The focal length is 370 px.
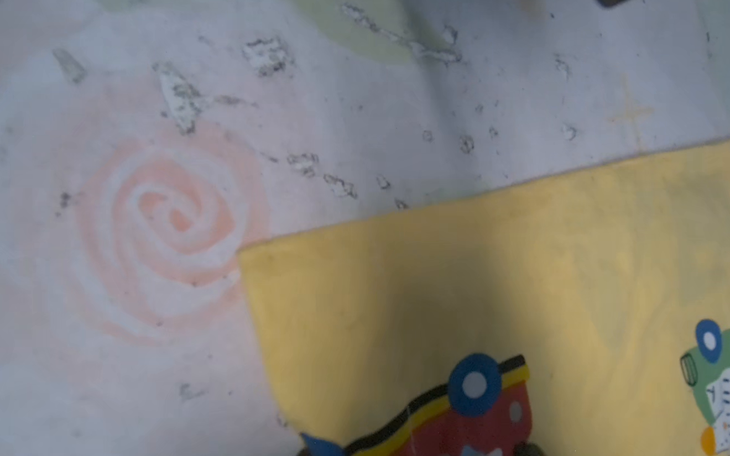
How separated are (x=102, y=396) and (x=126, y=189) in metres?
0.043

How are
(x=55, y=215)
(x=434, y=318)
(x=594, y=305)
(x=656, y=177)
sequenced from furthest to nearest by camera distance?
(x=656, y=177) > (x=594, y=305) > (x=434, y=318) > (x=55, y=215)

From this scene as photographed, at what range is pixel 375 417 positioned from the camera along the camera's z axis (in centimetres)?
10.0

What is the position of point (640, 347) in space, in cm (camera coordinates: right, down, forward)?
(11.1, 4.5, 13.6)

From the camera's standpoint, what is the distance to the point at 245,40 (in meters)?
0.106

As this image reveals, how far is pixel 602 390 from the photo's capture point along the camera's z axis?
128mm

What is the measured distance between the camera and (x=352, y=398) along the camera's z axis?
0.326 feet

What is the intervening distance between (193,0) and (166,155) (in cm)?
3.8

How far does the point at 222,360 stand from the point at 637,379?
0.494ft

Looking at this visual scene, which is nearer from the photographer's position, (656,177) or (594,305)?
(594,305)

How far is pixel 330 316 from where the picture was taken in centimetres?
10.2

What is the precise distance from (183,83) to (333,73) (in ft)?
0.128

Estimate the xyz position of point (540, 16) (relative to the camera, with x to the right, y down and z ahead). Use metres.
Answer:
(0.069, -0.076, 0.142)

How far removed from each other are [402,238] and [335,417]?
0.163ft

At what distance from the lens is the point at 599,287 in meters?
0.133

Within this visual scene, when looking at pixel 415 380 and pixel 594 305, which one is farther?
pixel 594 305

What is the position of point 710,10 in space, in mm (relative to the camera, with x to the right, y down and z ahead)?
(187, -110, 186)

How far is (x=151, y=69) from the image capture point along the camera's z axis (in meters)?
0.098

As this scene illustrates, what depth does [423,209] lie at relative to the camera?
117mm

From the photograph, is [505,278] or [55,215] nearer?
[55,215]

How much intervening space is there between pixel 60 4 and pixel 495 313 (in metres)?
0.135

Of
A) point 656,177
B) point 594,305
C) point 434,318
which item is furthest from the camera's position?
point 656,177

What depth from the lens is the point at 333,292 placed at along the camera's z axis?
10.3 cm
